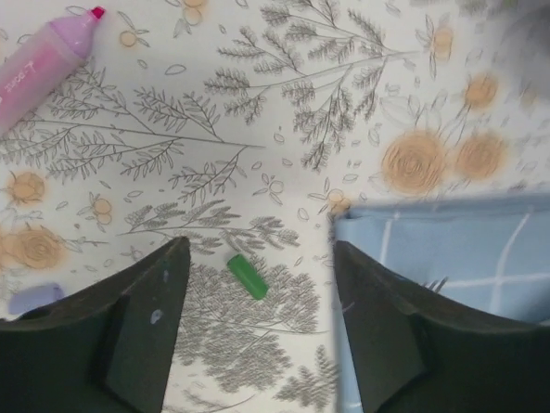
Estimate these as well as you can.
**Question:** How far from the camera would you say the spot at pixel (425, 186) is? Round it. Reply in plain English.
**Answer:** Approximately 23 centimeters.

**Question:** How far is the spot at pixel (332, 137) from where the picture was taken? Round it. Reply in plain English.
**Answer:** 21 centimeters, roughly.

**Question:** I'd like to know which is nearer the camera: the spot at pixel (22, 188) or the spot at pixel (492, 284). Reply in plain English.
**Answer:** That's the spot at pixel (22, 188).

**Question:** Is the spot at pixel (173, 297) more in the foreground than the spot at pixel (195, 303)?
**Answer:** yep

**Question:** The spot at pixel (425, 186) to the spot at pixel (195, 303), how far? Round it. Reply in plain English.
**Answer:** Close to 17 centimeters.

